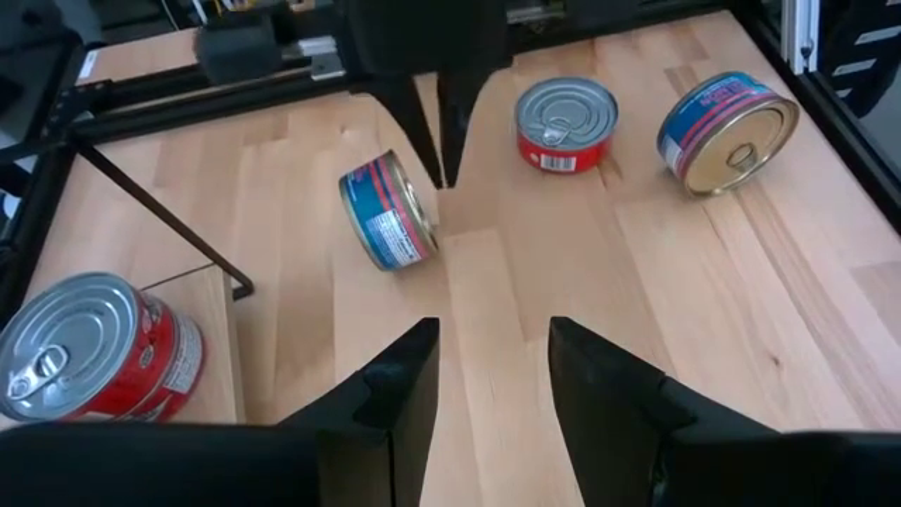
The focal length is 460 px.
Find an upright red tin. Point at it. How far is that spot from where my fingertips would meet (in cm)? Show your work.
Where the fingertips would meet: pixel (497, 336), depth ~ 11.0 cm
Upright red tin: pixel (566, 126), depth ~ 37.9 cm
Forward = object depth - fingertip depth = 37.9 - 11.0 = 26.9 cm
Right of the fingertips ~ 8.3 cm
Down from the fingertips ~ -12.8 cm
Straight-line distance = sqrt(forward**2 + right**2 + down**2) = sqrt(26.9**2 + 8.3**2 + (-12.8)**2) = 30.9 cm
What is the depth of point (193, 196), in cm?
43.3
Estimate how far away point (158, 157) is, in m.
0.465
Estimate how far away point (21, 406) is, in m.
0.238
